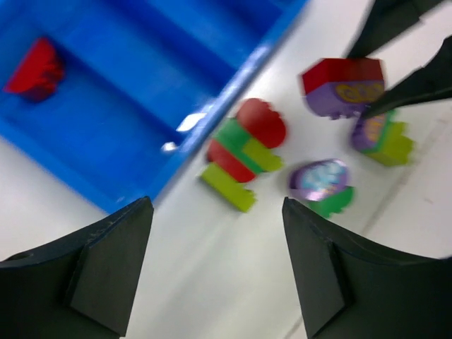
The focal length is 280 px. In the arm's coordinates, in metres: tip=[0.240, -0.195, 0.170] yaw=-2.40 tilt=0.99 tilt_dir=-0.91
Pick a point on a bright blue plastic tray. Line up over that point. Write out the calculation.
Bright blue plastic tray: pixel (157, 68)
Going straight down, the gripper lands at: (203, 202)
Error right in the picture ~ -0.053 m
Error up in the picture ~ 0.150 m
Picture right, in the arm's axes = (cos(yaw), sin(yaw)) = (cos(-2.40), sin(-2.40)) = (-0.737, -0.675)
Picture up, in the arm's axes = (-sin(yaw), cos(yaw)) = (0.675, -0.737)
Move = error right * picture right + error up * picture up = -0.053 * (-0.737, -0.675) + 0.150 * (0.675, -0.737) = (0.140, -0.075) m
Target = tip + move = (0.240, -0.195) + (0.140, -0.075) = (0.380, -0.270) m
Length of the move = sqrt(0.140**2 + (-0.075)**2) = 0.159 m
Already lined up (within 0.02 m)? 0.159 >= 0.02, so no
